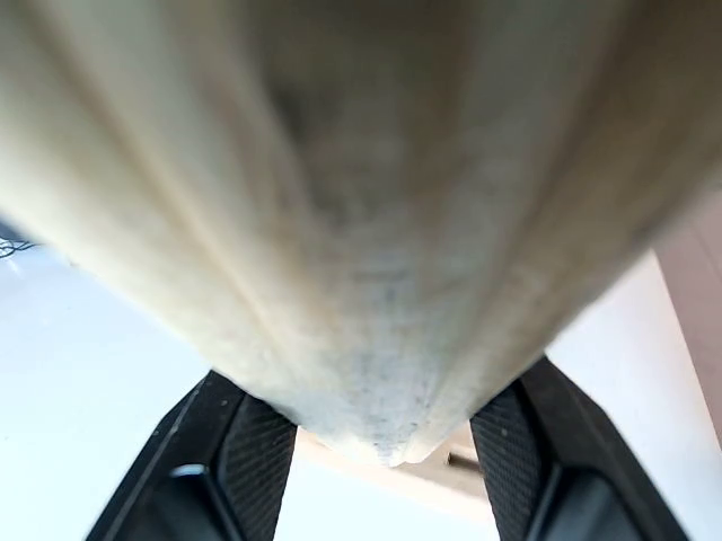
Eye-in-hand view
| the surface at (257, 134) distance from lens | 34 mm |
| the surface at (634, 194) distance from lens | 40 mm |
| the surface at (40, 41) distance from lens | 31 mm |
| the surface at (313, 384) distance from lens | 62 mm |
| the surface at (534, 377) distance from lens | 64 mm |
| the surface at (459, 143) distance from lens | 34 mm |
